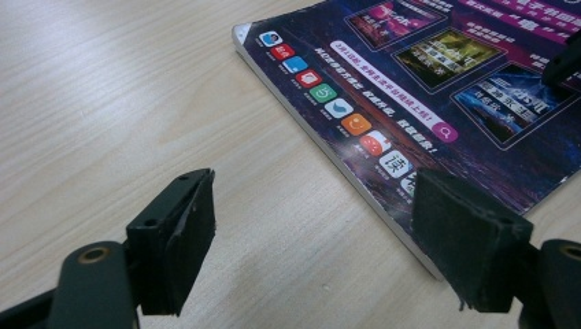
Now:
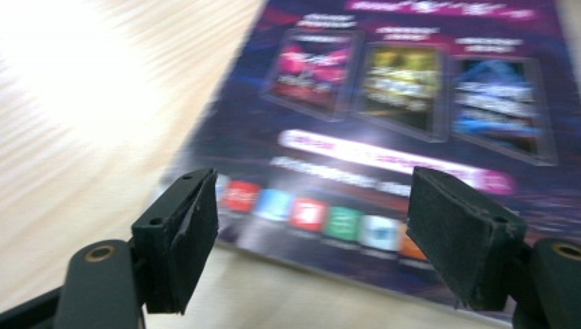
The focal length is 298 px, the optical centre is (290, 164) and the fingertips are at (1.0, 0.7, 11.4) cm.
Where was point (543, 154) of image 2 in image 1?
[506, 142]
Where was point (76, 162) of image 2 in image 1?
[112, 127]
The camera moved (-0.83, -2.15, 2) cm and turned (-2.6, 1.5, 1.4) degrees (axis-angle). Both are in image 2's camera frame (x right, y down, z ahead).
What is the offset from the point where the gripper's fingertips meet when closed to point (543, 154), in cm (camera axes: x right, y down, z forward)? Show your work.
Match in image 1: (506, 142)
Lens distortion: small
Corrected for the turn = (506, 142) rotated by (2.6, -1.5, -1.4) degrees = (495, 124)
Shift in x = 495 − 543 = -48 px
Pixels from centre = 495 − 290 = 205 px
Depth = (focal length × move right − pixels from centre × move ahead) / shift = (298 × (-0.83) − 205 × 2) / (-48) = (-247.34 − 410) / (-48) = -657.34 / (-48) = 13.7 cm
Right of the camera = (x − centre x) × depth / focal length = (543 − 290) × 13.7 / 298 = 11.6 cm
Down from the camera = (y − centre y) × depth / focal length = (154 − 164) × 13.7 / 298 = -0.5 cm
Offset = (right, down, depth) − fingertips = (11.6, -0.5, 13.7) − (1.0, 0.7, 11.4) = (10.6, -1.2, 2.3) cm
Between the fingers? no
